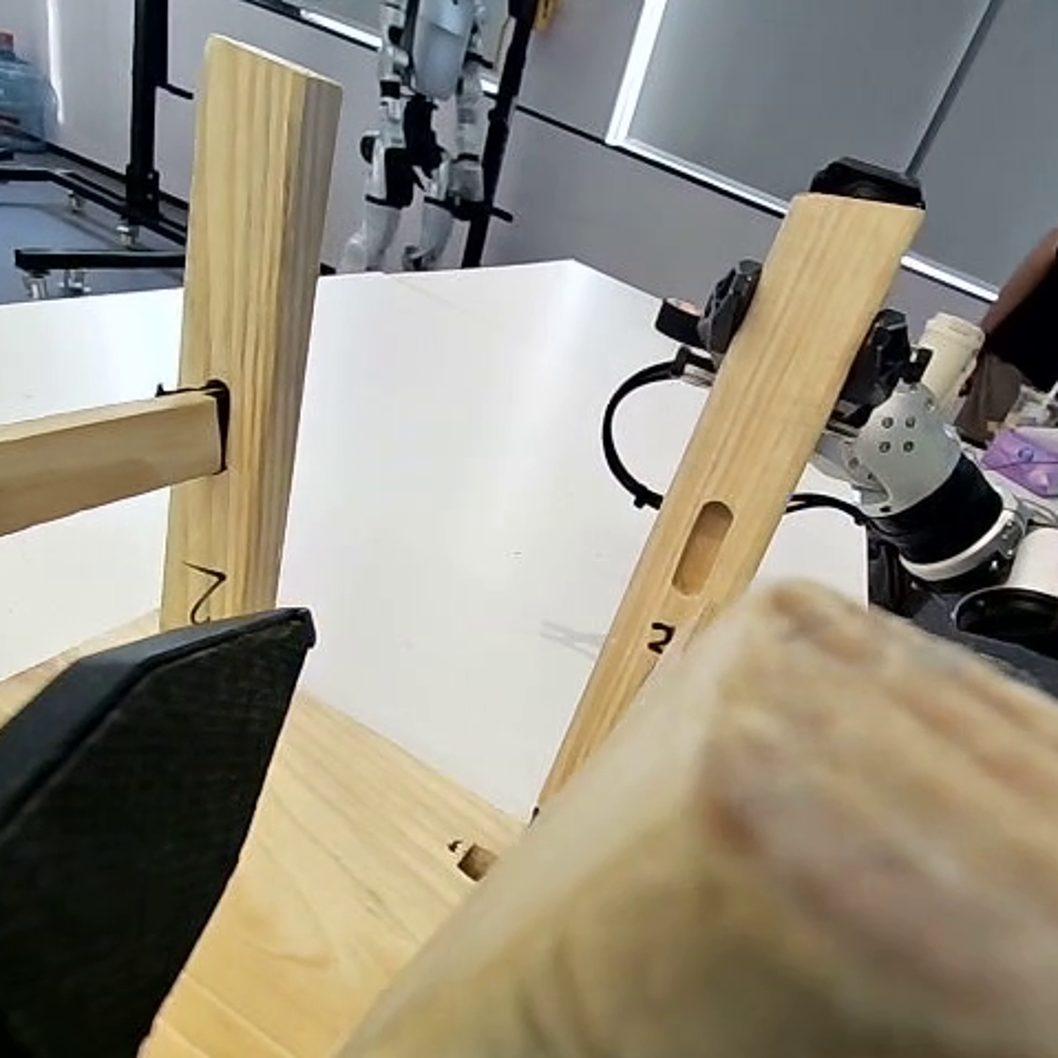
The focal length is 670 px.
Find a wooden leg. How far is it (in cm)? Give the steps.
Pixel: (758, 411)
Edges: (674, 479), (776, 527)
Span in the image = sqrt((776 - 674)**2 + (527 - 479)**2) = 113 px
Real span ~ 3.5 cm
Depth = focal length * real span / span in the image = 670 * 3.5 / 113 = 20.8 cm
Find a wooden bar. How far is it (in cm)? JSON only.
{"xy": [842, 842], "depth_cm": 5.6}
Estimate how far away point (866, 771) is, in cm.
6.0
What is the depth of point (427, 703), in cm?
32.4
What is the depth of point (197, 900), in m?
0.072
